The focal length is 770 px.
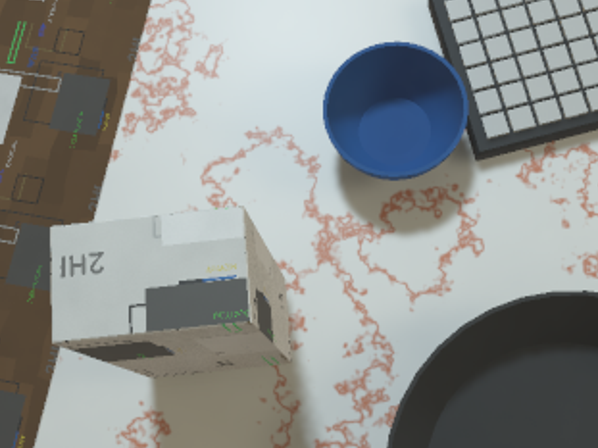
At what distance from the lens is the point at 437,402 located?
494mm

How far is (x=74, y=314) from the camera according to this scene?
385 millimetres

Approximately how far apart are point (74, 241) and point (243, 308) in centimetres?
9.4

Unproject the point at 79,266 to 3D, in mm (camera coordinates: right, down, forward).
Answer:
(-109, 22, 393)

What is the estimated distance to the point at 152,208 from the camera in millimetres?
573

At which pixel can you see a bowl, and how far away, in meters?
(395, 110), 0.571 meters

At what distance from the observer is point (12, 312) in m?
1.24

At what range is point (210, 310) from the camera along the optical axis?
37.8 centimetres

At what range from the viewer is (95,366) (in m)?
0.54

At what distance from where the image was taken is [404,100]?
1.875ft

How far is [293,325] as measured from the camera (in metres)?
0.54

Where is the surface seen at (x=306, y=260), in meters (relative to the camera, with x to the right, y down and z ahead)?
(0.006, 0.026, 0.548)
